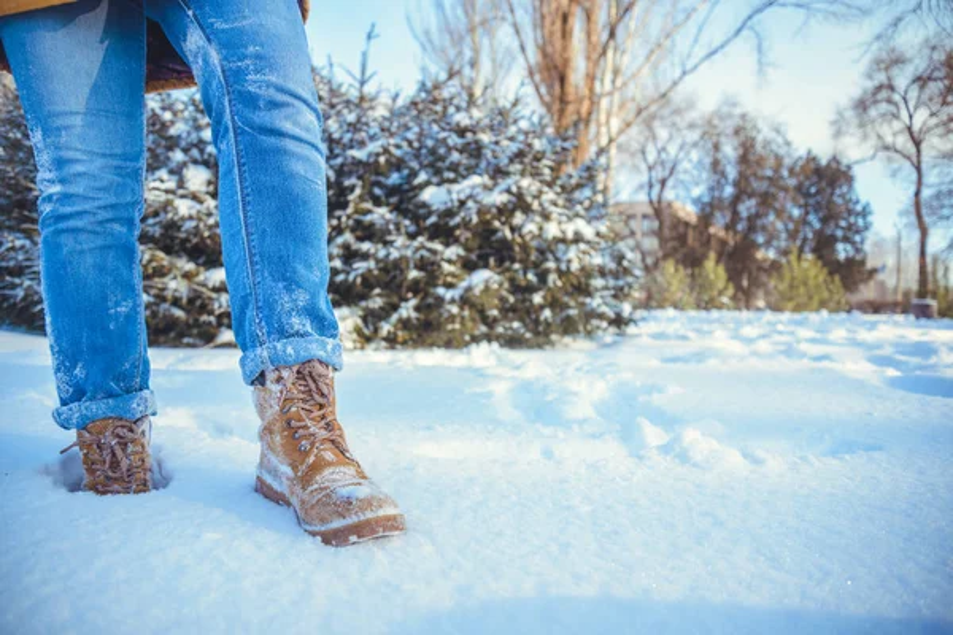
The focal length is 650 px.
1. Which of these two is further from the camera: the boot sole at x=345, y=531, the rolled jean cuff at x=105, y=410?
rolled jean cuff
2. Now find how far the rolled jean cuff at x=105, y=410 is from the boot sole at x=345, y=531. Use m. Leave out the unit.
0.475
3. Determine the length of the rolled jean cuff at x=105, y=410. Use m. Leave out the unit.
0.169
